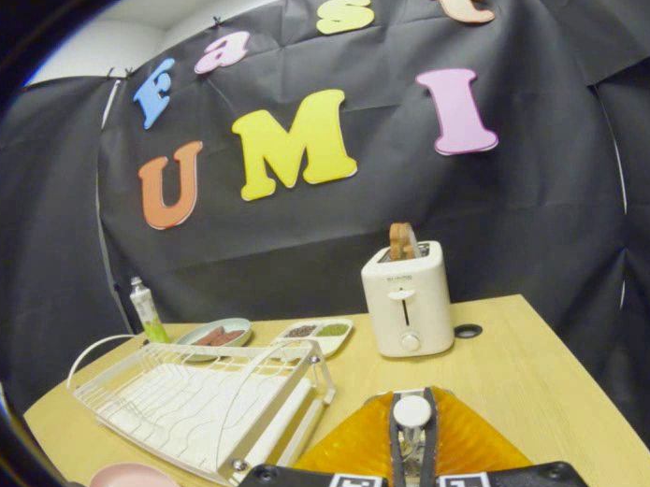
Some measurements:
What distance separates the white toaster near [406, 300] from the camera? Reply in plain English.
396mm from the camera.
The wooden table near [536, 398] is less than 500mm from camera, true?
Yes.
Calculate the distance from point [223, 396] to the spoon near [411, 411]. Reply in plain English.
Around 392mm, point to point.
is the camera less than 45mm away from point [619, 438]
No.
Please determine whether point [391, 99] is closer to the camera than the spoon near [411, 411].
No.
